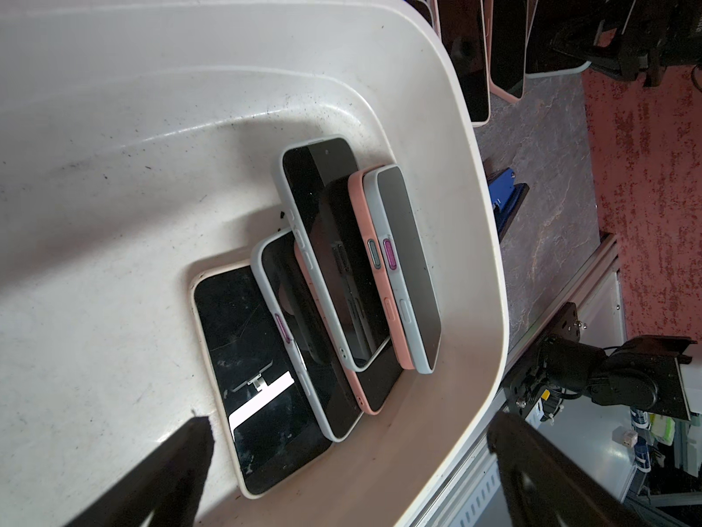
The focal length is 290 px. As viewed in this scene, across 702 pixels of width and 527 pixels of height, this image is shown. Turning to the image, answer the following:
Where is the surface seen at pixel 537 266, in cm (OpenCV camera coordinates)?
(26.7, 0.4, 41.9)

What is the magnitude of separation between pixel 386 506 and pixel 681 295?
670mm

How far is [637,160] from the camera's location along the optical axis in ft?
1.623

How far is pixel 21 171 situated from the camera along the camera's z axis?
0.467 ft

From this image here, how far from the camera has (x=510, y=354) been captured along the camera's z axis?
398 millimetres

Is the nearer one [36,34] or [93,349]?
[36,34]

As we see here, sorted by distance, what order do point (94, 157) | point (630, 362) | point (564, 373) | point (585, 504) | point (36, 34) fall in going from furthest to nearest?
1. point (564, 373)
2. point (630, 362)
3. point (94, 157)
4. point (36, 34)
5. point (585, 504)

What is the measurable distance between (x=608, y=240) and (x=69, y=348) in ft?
2.490

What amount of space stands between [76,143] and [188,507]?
0.545ft

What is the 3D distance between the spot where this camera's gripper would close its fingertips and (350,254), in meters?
0.129

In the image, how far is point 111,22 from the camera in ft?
0.344

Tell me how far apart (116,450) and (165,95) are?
188mm

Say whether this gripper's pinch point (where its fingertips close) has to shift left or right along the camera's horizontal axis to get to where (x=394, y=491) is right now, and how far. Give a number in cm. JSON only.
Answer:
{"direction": "right", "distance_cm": 2.9}

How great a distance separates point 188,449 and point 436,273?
0.232 m

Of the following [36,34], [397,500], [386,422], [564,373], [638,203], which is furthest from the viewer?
[638,203]

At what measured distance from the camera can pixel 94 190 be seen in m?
0.159

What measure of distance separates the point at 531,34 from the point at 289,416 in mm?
479

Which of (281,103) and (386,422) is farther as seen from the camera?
(386,422)

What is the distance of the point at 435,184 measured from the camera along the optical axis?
0.240 m

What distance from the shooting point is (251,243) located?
20.4 centimetres

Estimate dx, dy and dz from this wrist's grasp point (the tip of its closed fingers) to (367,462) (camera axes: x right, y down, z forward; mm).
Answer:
(12, 91, 128)

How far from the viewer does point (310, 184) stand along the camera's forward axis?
0.186m

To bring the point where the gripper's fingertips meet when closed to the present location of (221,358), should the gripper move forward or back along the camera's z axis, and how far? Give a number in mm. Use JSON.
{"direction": "forward", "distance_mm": 94}

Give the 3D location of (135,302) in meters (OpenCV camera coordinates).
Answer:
(-0.124, 0.021, 0.172)

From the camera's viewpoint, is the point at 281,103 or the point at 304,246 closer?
the point at 304,246

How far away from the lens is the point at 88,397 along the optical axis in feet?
0.536

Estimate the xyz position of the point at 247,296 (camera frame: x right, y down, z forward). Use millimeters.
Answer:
(-68, 20, 194)
